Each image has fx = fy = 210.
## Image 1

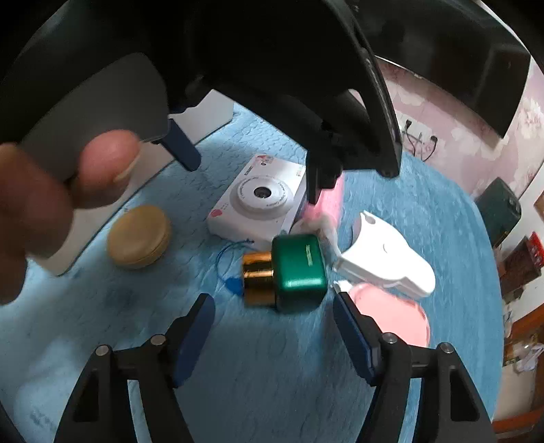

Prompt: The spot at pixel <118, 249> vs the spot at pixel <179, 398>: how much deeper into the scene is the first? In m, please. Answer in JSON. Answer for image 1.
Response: {"estimate_m": 0.039}

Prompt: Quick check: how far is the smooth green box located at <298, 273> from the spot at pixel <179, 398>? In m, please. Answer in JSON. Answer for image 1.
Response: {"estimate_m": 0.102}

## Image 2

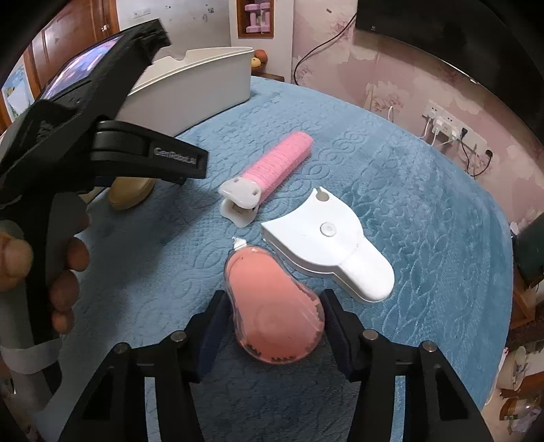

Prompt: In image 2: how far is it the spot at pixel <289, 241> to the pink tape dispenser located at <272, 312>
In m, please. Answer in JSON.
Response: {"estimate_m": 0.045}

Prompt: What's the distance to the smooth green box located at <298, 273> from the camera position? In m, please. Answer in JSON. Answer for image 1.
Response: {"estimate_m": 0.102}

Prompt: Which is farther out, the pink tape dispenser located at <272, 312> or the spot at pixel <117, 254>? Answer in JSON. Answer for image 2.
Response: {"estimate": "spot at pixel <117, 254>"}

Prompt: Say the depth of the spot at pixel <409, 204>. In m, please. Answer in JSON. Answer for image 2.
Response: {"estimate_m": 0.165}

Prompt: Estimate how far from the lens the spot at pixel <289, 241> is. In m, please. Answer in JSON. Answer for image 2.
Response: {"estimate_m": 0.126}

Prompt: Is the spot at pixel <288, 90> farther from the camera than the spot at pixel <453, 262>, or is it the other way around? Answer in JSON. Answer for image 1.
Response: {"estimate": "spot at pixel <453, 262>"}

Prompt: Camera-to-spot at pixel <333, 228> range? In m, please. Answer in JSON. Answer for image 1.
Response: {"estimate_m": 0.141}

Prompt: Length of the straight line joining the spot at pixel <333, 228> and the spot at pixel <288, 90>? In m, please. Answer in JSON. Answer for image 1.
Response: {"estimate_m": 0.101}

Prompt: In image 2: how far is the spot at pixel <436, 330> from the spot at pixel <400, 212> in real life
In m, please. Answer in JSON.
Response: {"estimate_m": 0.104}

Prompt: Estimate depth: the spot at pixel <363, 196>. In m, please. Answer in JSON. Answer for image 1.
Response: {"estimate_m": 0.202}

